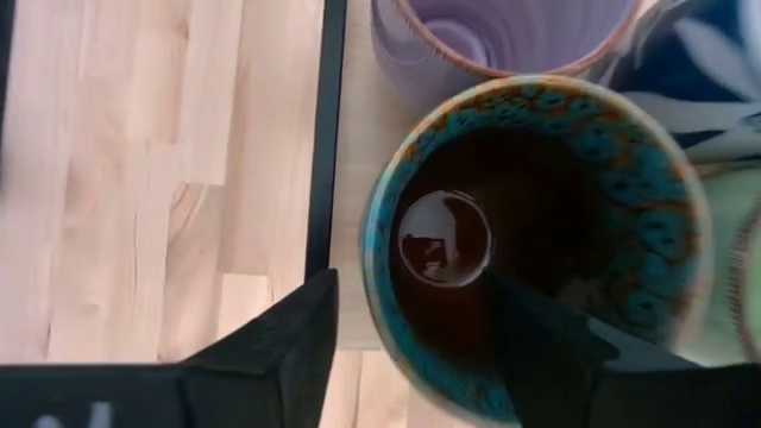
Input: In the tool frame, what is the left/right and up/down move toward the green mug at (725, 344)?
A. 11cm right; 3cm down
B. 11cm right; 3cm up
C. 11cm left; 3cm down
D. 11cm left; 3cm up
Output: A. 11cm right; 3cm down
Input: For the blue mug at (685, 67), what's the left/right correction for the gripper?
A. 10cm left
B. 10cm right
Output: B. 10cm right
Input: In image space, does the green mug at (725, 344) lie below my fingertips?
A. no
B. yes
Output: B. yes
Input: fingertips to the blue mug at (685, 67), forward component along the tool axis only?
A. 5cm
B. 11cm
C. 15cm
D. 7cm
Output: A. 5cm
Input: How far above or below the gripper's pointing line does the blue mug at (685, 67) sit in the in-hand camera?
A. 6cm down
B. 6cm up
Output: B. 6cm up
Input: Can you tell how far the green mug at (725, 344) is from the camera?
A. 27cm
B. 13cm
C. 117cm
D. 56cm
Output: B. 13cm
